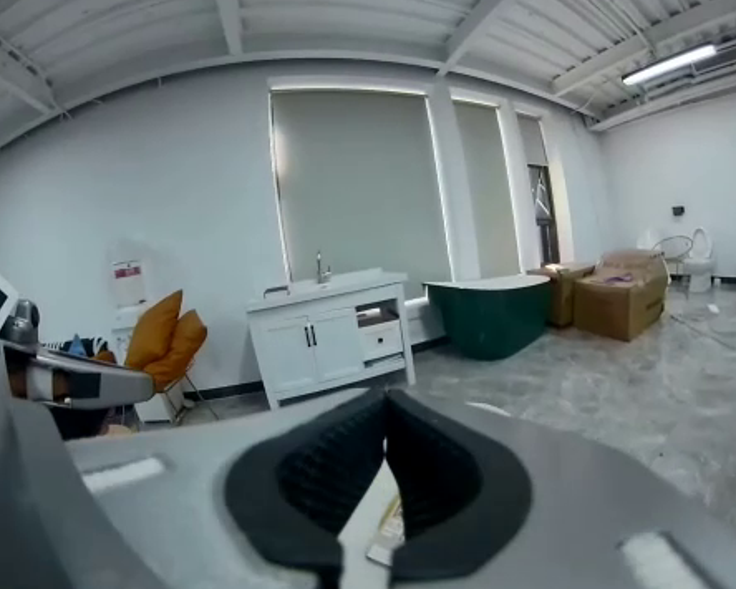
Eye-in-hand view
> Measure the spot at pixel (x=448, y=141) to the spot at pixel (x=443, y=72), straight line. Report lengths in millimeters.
Close to 678 mm.
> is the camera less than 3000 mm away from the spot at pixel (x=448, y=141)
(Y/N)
Y
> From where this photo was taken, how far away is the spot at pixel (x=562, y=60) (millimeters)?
Looks like 1453 mm.
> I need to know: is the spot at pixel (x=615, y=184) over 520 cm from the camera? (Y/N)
N
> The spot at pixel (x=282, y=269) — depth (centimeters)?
It's about 178.3 cm away.
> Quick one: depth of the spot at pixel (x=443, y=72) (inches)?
Looks like 67.0 in.
